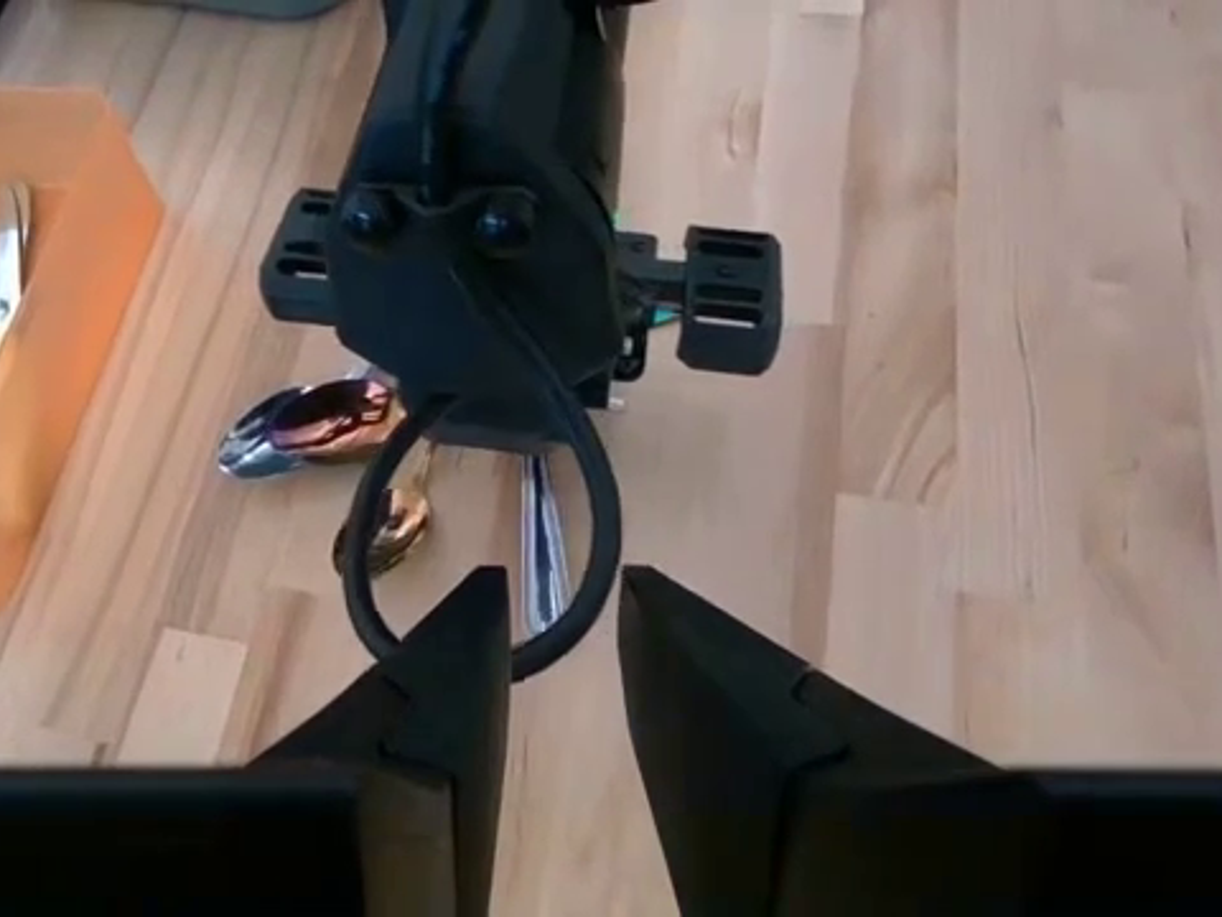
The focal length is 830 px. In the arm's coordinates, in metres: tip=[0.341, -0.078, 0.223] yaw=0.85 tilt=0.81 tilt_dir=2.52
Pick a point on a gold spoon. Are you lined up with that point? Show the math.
Gold spoon: at (408, 508)
Spot straight below the gripper: (587, 778)
Gap right in the picture ≈ -0.070 m
Gap up in the picture ≈ 0.109 m
Picture right, in the arm's axes = (cos(yaw), sin(yaw)) = (cos(0.85), sin(0.85)) = (0.660, 0.751)
Picture up, in the arm's axes = (-sin(yaw), cos(yaw)) = (-0.751, 0.660)
Move = gap right × picture right + gap up × picture up = -0.070 × (0.660, 0.751) + 0.109 × (-0.751, 0.660) = (-0.128, 0.019) m
Target = tip + move = (0.341, -0.078) + (-0.128, 0.019) = (0.213, -0.059) m
Length of the move = √((-0.128)² + 0.019²) = 0.129 m
Lined up (within 0.02 m)? 0.129 ≥ 0.02, so no
